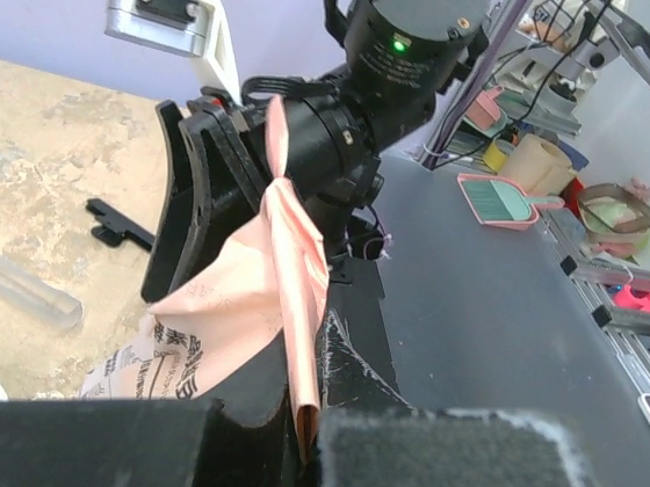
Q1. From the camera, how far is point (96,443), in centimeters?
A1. The depth is 3.2 cm.

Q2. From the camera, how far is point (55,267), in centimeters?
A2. The depth is 45.9 cm.

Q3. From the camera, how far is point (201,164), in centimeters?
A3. The depth is 19.5 cm.

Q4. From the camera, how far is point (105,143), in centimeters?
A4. The depth is 62.2 cm.

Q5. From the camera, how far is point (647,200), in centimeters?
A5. The depth is 231.9 cm.

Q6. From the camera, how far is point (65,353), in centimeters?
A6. The depth is 40.3 cm.

